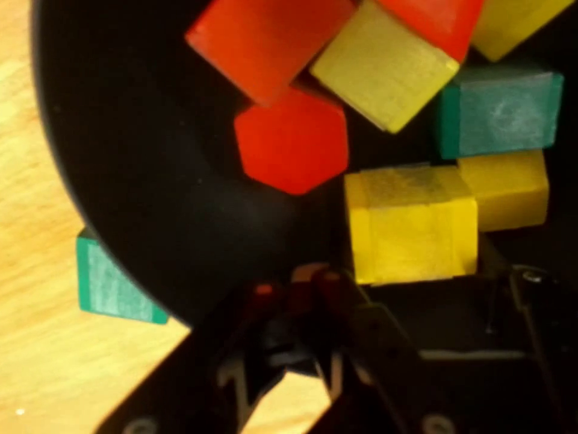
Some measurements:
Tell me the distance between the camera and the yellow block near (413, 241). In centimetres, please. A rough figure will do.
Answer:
14 centimeters
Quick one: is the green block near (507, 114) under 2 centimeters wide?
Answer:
no
